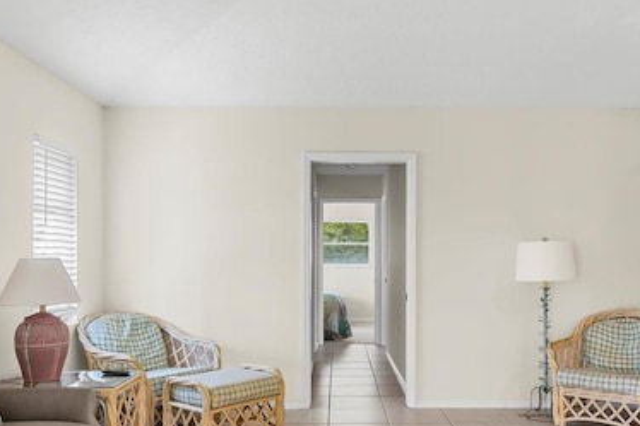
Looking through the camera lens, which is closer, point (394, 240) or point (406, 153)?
point (406, 153)

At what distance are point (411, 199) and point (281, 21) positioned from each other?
1.90m

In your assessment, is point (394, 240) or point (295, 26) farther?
point (394, 240)

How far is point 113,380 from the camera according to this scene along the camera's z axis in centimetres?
344

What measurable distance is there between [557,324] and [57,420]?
390 cm

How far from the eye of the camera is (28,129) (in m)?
3.99

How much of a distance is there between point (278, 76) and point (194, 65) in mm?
624

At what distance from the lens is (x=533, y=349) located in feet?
16.2

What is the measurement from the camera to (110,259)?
5.08m

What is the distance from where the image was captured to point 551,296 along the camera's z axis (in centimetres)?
498

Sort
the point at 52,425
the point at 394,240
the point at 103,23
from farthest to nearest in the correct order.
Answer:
the point at 394,240
the point at 103,23
the point at 52,425

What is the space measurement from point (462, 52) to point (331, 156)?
139 cm

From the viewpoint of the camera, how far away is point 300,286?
198 inches

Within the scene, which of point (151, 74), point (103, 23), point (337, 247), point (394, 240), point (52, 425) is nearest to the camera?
point (52, 425)

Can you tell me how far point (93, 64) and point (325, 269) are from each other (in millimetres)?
7273

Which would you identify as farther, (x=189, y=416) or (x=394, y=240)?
(x=394, y=240)

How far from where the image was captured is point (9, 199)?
373cm

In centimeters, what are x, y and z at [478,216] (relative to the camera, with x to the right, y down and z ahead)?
(136, 4, 508)

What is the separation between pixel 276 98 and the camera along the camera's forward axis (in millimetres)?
5015

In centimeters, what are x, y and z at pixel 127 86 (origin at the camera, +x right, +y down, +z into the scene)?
(-148, -97, 478)

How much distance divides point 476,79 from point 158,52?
2377mm

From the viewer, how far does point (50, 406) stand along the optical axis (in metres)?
2.94

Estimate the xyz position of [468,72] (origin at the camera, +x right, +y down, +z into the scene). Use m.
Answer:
(1.13, -1.06, 4.62)
